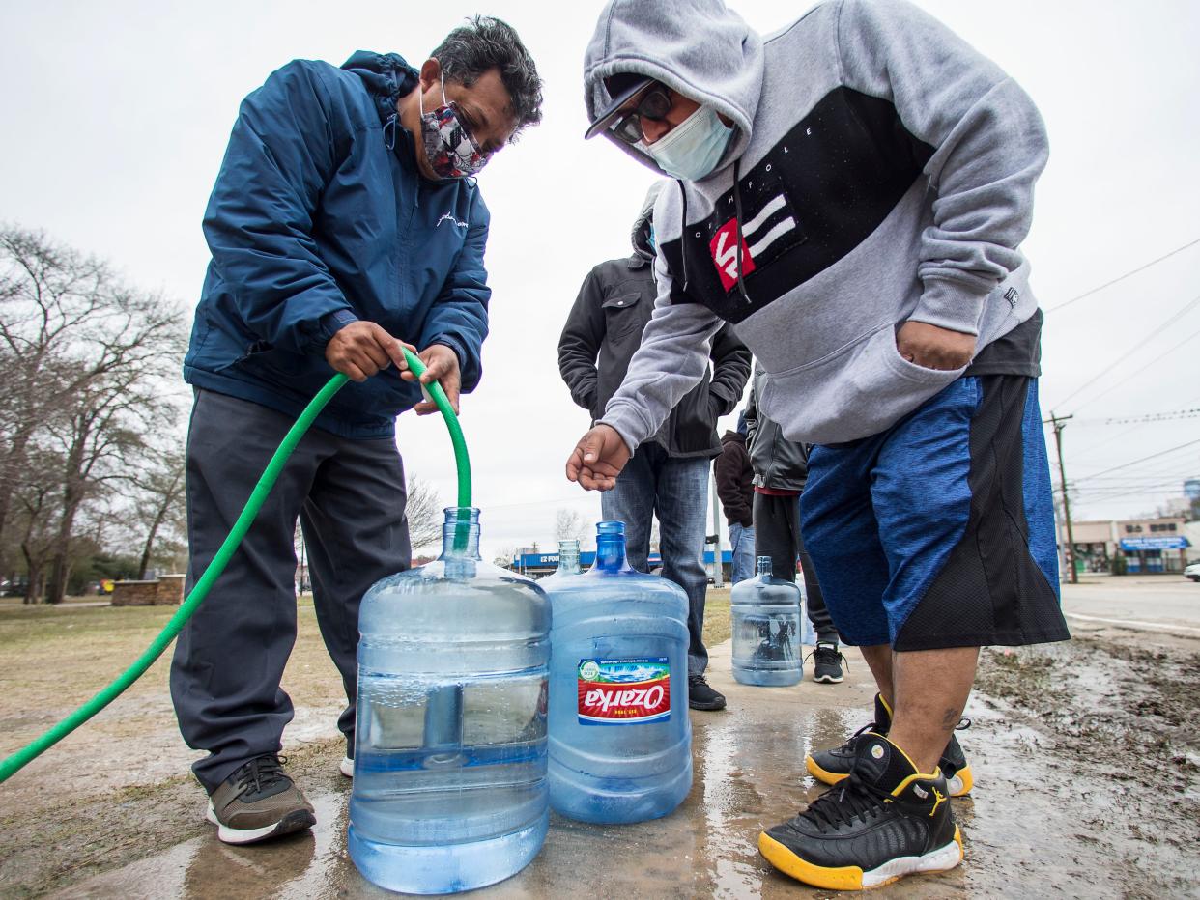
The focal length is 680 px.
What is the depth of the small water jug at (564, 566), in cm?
210.9
